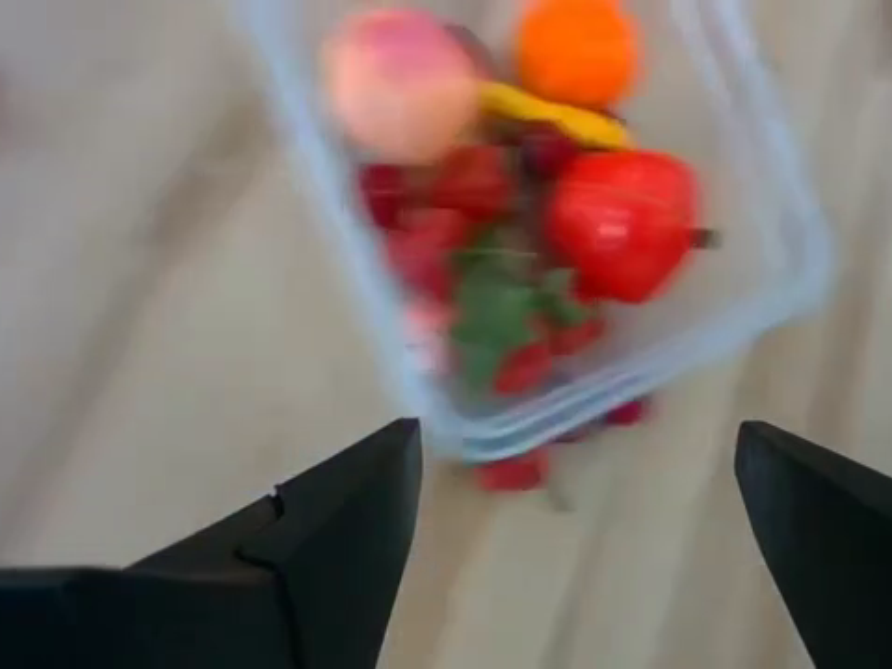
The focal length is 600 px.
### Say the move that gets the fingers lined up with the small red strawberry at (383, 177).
Left: 6.2 centimeters, then up: 3.7 centimeters.

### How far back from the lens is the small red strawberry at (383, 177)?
21.5 centimeters.

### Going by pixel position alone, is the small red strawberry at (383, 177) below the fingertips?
No.

